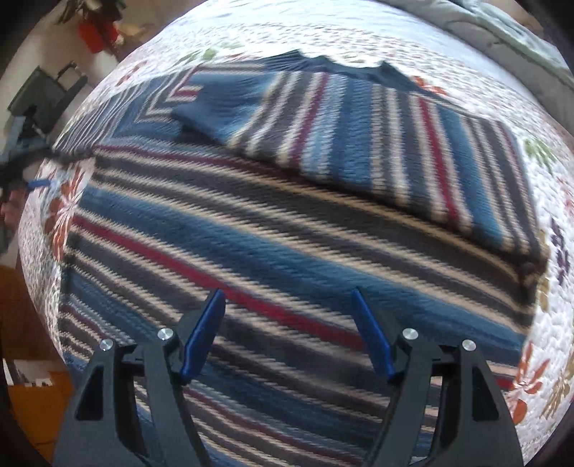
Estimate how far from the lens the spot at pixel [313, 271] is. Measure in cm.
13.7 cm
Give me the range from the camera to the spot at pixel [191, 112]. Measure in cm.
18.6 cm
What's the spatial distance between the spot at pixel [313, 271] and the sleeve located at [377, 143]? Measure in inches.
4.3 in
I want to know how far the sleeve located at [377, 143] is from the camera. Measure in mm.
151 mm
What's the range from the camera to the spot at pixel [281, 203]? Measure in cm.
15.3 cm
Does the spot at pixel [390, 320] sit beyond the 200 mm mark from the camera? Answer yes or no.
No
